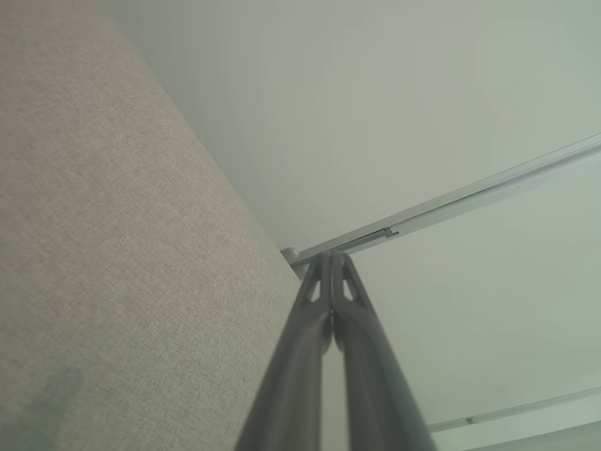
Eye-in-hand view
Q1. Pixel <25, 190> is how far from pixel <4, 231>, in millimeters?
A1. 24 millimeters.

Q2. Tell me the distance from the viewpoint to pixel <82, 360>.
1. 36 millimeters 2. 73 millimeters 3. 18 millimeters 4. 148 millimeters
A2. 4

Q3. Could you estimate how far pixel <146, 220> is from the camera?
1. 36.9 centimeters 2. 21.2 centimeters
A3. 2

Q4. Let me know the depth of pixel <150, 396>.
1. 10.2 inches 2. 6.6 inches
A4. 2

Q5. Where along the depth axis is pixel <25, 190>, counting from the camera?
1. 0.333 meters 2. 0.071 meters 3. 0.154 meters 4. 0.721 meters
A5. 3

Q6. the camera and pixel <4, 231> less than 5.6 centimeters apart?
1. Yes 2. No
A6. 2

